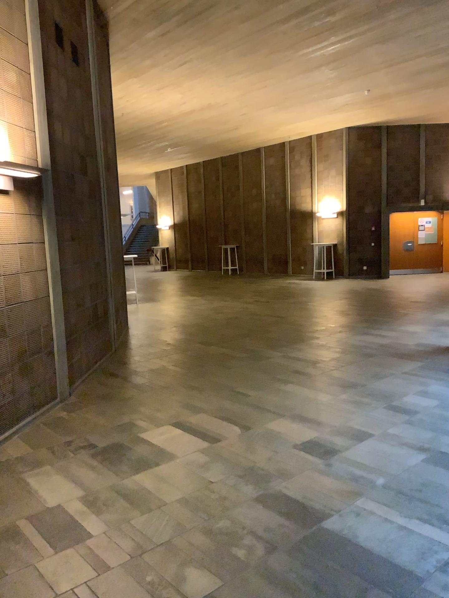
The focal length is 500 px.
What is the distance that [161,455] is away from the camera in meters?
3.58

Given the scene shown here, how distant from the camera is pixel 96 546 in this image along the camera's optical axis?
2.54 meters

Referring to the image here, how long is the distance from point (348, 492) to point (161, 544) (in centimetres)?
115

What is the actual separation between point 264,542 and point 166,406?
7.23 feet

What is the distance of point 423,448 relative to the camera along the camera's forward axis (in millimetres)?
3506

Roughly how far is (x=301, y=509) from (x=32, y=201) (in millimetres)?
3357

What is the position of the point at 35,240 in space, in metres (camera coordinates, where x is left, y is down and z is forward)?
(1.68, -0.46, 4.43)

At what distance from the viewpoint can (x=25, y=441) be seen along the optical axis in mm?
3906

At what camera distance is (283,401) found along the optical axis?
15.1 ft

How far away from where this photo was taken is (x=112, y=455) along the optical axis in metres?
3.60

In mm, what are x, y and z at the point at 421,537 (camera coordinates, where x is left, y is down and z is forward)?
(-999, 1241, 2514)

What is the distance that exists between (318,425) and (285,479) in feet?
3.08

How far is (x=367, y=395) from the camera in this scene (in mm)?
4648

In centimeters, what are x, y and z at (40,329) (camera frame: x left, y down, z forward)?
(166, 33, 448)

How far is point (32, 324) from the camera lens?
4.38 metres

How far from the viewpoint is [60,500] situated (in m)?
3.01
